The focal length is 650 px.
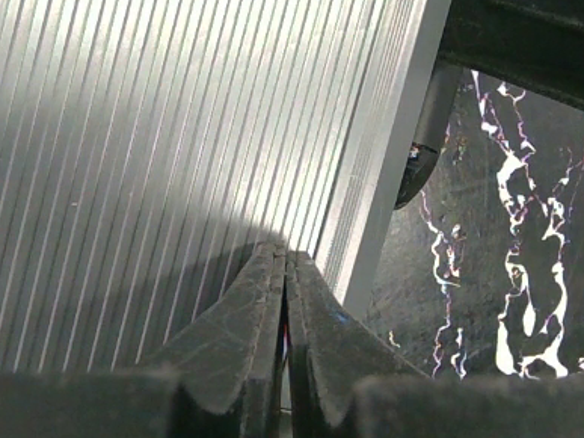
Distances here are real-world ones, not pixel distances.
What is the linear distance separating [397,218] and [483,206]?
0.136ft

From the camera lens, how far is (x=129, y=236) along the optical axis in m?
0.140

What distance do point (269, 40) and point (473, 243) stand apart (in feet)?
0.571

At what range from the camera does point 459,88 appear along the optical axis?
268 mm

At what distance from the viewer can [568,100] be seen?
19.3 cm

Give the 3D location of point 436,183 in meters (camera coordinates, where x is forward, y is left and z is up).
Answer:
(0.274, -0.061, 0.015)

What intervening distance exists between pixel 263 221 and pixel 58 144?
47 mm

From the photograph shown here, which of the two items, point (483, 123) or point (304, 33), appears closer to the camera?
point (304, 33)

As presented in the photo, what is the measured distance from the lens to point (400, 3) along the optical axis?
149 mm

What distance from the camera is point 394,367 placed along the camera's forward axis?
83 millimetres

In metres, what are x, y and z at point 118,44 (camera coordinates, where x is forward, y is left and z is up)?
(0.132, 0.036, 0.036)

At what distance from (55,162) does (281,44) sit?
0.054 metres

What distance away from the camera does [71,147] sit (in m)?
0.133

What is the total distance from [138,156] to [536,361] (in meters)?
0.240

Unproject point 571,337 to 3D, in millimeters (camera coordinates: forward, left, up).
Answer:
(313, -133, -56)

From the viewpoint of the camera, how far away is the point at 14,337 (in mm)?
137

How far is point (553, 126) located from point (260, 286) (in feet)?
0.710

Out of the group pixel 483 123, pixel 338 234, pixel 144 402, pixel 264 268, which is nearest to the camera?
pixel 144 402

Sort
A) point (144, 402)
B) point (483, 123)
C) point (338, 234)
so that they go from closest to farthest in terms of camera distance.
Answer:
point (144, 402), point (338, 234), point (483, 123)

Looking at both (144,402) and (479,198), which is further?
(479,198)

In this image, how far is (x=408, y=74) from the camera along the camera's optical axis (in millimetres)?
153

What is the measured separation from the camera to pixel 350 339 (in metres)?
0.093

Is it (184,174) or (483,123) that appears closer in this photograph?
(184,174)
